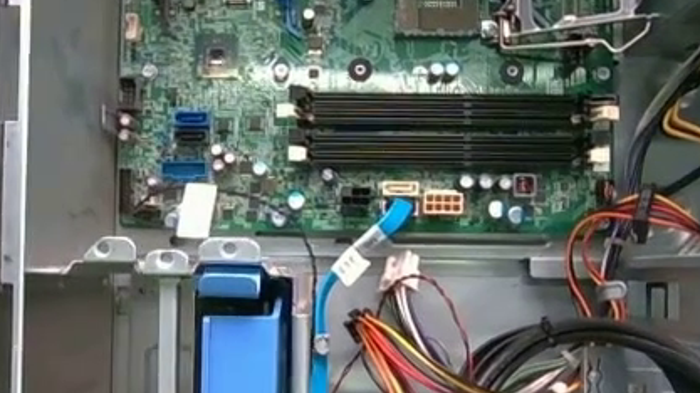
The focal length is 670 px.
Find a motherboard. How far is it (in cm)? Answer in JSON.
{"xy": [326, 61], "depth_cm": 33.4}
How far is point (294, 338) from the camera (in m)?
0.199
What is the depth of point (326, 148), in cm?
32.6
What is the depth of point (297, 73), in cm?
33.4
